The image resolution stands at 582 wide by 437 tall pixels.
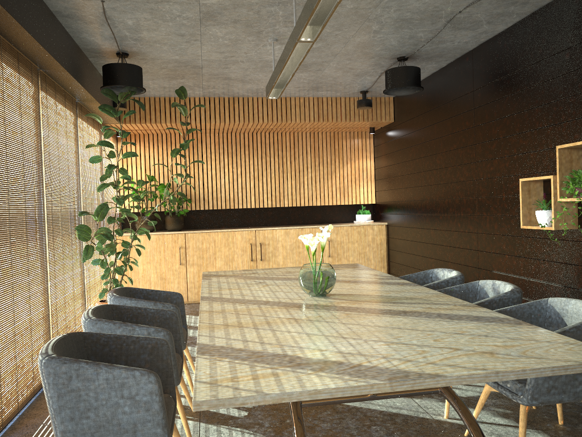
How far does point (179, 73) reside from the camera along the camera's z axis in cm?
687

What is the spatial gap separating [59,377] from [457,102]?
5813mm

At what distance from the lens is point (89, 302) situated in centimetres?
664

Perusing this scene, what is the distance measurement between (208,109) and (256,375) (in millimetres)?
6832

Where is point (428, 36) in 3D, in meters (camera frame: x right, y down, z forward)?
(1.56, -2.06, 5.69)

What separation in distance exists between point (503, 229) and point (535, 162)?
0.93 meters

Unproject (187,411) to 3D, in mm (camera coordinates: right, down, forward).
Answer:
(-834, 1560, 4074)

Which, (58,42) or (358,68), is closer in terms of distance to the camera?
(58,42)

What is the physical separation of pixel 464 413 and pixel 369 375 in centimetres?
84

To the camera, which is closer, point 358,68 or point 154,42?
point 154,42

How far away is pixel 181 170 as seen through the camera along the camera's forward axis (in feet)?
31.5

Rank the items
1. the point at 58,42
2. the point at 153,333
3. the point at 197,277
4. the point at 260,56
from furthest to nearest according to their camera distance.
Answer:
the point at 197,277 → the point at 260,56 → the point at 58,42 → the point at 153,333

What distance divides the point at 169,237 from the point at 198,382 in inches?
275

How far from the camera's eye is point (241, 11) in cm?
479

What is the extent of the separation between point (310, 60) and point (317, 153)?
346 centimetres

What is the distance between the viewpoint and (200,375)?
6.90ft

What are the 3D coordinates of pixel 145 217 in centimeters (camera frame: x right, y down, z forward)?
(-255, -1, 887)

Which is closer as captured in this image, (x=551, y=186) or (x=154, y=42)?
(x=551, y=186)

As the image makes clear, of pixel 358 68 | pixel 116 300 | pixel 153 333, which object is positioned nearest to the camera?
pixel 153 333

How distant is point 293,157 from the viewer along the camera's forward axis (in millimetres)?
9735

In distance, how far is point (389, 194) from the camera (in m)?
9.27

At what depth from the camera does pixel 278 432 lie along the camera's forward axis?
3.63 m

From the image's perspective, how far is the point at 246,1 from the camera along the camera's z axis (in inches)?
180
